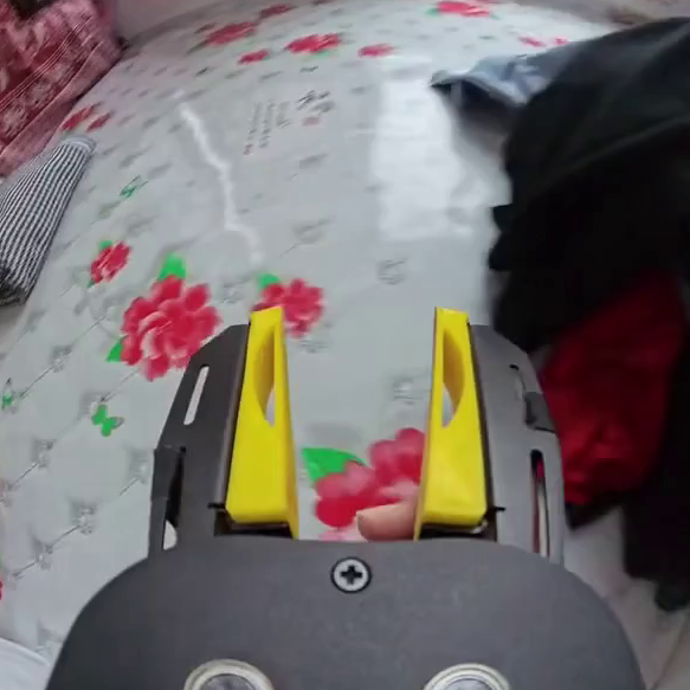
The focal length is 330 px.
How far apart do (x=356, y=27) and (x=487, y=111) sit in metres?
0.580

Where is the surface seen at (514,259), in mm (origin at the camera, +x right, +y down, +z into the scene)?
(180, -87, 317)

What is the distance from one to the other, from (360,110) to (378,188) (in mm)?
222

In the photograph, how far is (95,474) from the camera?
340 mm

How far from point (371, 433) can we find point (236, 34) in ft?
4.216

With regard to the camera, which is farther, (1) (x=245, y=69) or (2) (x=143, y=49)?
(2) (x=143, y=49)

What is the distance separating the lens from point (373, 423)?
0.334 metres

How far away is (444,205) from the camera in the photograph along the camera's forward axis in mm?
422

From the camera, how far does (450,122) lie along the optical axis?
48.4 cm

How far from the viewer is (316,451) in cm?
33.0

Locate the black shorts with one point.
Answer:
(645, 129)

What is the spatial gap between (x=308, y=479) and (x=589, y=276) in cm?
34.1

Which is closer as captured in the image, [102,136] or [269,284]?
[269,284]

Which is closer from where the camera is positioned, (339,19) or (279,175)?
(279,175)

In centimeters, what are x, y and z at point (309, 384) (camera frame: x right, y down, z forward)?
(-3.8, 4.2, 35.6)

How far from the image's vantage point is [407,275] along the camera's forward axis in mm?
389

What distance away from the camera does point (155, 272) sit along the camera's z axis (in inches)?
17.21

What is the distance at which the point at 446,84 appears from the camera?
1.672ft
